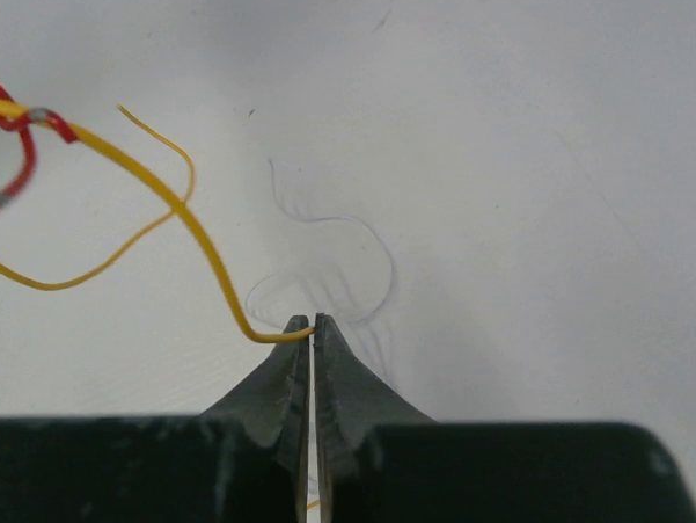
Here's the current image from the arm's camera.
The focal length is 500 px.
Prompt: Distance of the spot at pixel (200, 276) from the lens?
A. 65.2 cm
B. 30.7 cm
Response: B

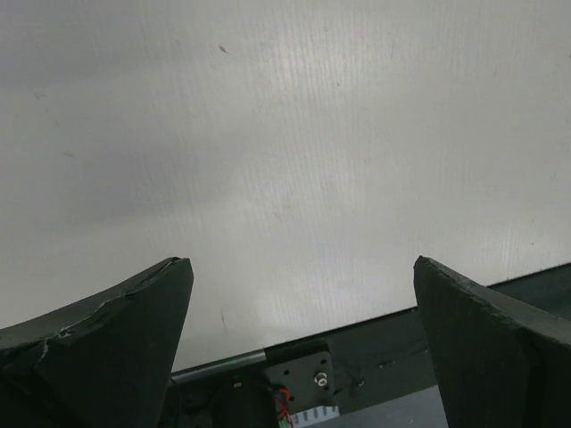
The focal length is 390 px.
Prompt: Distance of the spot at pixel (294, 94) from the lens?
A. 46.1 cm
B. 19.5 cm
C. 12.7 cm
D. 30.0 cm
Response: D

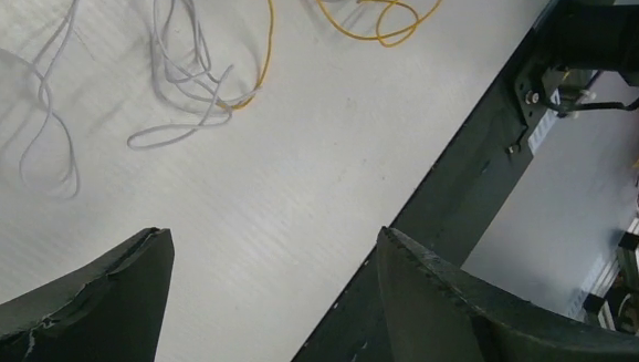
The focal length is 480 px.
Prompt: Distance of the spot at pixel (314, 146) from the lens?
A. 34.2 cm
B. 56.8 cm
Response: A

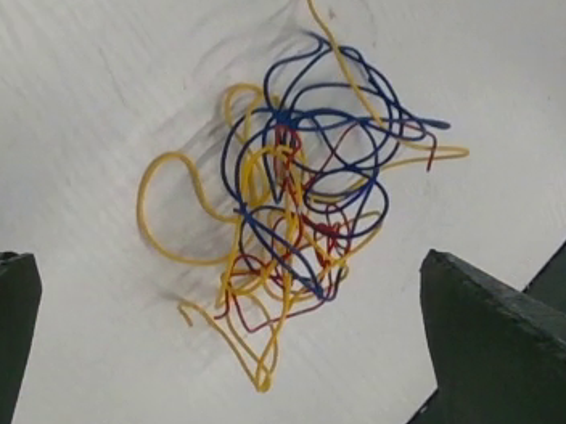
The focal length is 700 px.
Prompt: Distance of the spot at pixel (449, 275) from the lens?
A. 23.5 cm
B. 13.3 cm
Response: B

